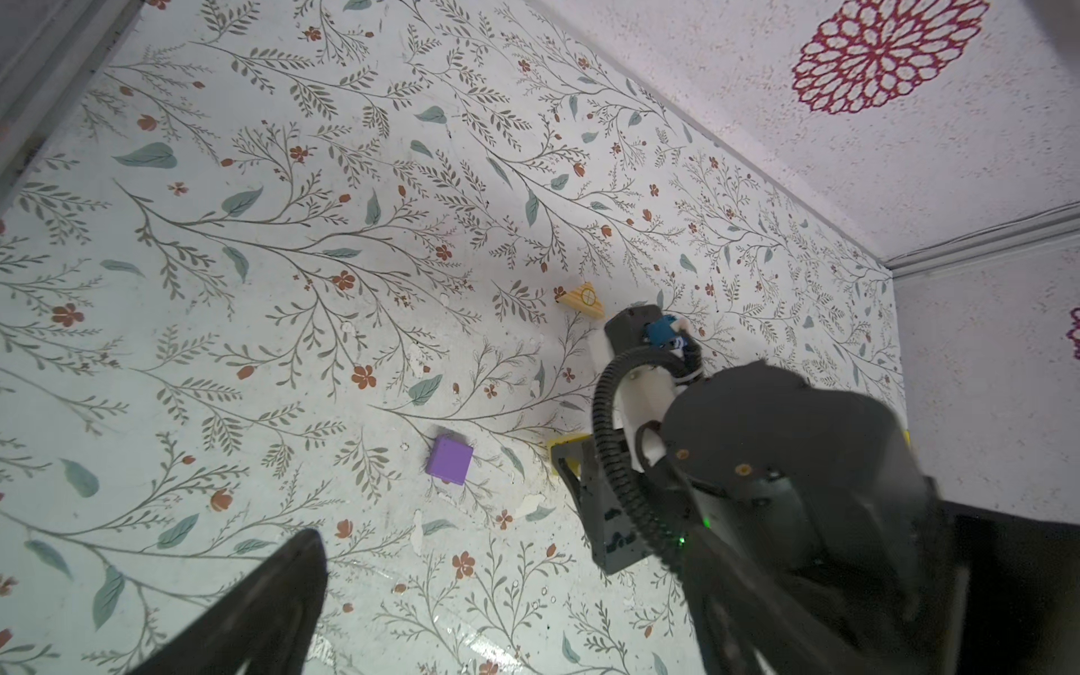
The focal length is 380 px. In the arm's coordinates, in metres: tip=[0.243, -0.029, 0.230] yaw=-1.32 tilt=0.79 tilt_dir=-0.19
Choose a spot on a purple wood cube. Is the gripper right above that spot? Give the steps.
Purple wood cube: at (451, 455)
Where the gripper would land: (389, 468)
Error right in the picture ≈ 0.047 m
Error up in the picture ≈ 0.009 m
Picture right, in the arm's axes = (cos(yaw), sin(yaw)) = (cos(-1.32), sin(-1.32)) = (0.248, -0.969)
Picture up, in the arm's axes = (-sin(yaw), cos(yaw)) = (0.969, 0.248)
Move = error right × picture right + error up × picture up = 0.047 × (0.248, -0.969) + 0.009 × (0.969, 0.248) = (0.020, -0.043) m
Goal = tip + move = (0.243, -0.029) + (0.020, -0.043) = (0.263, -0.072) m
Length of the move = √(0.020² + (-0.043)²) = 0.047 m
Lined up (within 0.02 m)? 0.047 ≥ 0.02, so no
